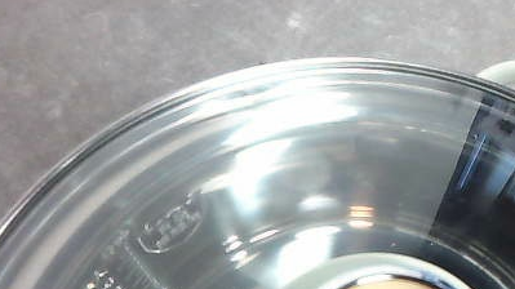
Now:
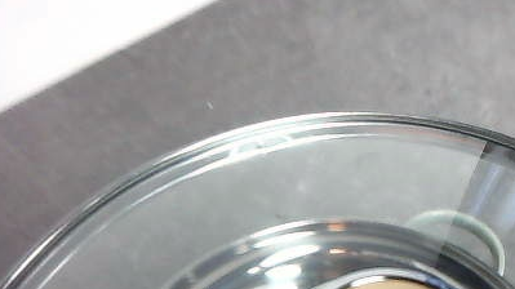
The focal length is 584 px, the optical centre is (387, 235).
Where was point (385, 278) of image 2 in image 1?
moved
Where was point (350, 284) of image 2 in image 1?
moved
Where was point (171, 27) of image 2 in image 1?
out of view
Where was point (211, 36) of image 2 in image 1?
out of view
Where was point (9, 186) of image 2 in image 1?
out of view
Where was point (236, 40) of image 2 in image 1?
out of view
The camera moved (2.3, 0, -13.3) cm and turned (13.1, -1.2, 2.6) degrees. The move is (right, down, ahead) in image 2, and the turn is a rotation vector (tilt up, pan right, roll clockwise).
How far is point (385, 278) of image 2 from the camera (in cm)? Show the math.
Match in image 1: it moved, so can't triangulate
Depth ≈ 11.9 cm
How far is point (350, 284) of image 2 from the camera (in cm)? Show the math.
Match in image 1: it moved, so can't triangulate
Depth ≈ 11.8 cm
